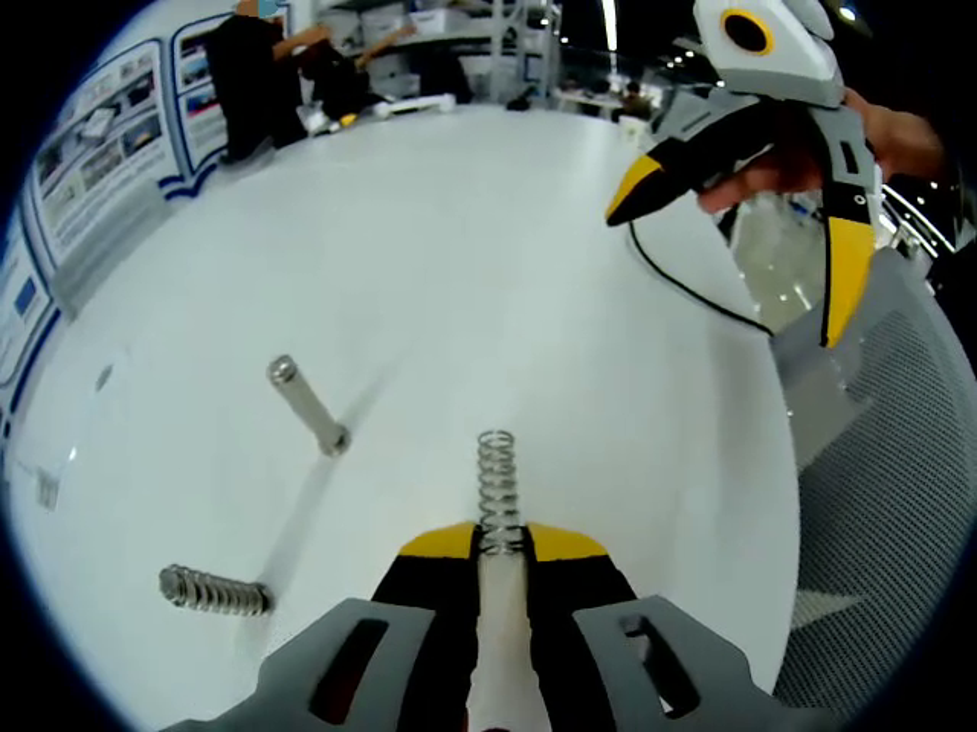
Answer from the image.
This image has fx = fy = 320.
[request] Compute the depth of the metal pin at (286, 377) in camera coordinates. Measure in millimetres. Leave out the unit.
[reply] 94
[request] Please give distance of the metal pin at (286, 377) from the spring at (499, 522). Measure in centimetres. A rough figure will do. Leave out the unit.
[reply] 10
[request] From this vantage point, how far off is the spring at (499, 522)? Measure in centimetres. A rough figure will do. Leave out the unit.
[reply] 12
